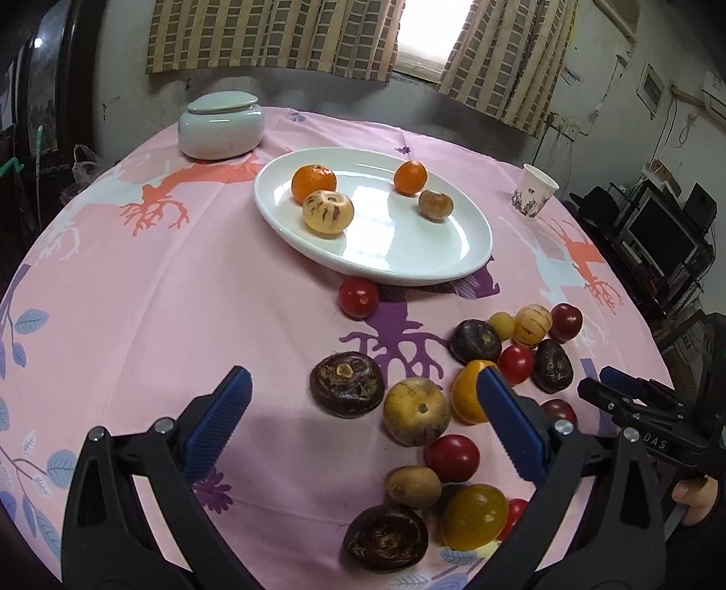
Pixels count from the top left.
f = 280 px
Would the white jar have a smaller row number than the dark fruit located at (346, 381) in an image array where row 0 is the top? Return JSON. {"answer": "yes"}
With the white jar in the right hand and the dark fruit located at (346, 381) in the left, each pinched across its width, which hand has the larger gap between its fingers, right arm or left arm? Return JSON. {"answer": "right arm"}
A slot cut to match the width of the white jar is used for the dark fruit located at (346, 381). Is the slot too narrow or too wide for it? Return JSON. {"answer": "too wide"}
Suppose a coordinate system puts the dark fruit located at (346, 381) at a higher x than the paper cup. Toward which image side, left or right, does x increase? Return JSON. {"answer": "left"}
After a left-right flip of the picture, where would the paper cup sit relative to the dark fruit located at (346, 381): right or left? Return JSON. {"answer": "left"}
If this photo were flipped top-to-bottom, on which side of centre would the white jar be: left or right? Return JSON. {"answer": "left"}
